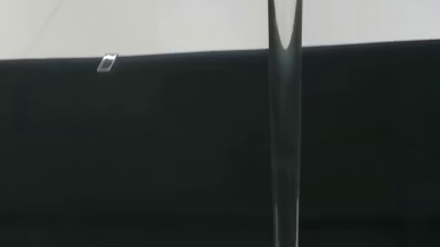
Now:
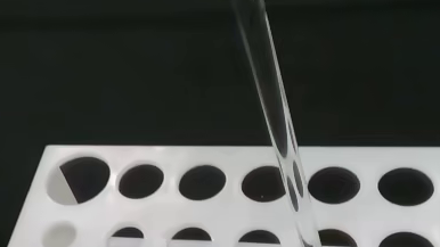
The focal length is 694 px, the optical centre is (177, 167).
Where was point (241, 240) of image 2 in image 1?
out of view
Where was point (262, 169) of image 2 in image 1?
out of view
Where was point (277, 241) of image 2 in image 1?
out of view
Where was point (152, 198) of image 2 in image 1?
out of view
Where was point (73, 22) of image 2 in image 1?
[67, 219]
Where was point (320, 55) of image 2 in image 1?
out of view
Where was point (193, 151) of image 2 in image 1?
out of view
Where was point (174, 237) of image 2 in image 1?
out of view
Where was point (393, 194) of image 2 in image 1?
out of view
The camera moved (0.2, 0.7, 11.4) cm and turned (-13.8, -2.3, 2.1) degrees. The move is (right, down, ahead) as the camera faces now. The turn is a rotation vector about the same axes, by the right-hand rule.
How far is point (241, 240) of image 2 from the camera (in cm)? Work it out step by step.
In image 1: out of view, so can't triangulate
Depth ≈ 28.6 cm
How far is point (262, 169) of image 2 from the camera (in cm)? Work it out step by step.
In image 1: out of view, so can't triangulate
Depth ≈ 30.5 cm
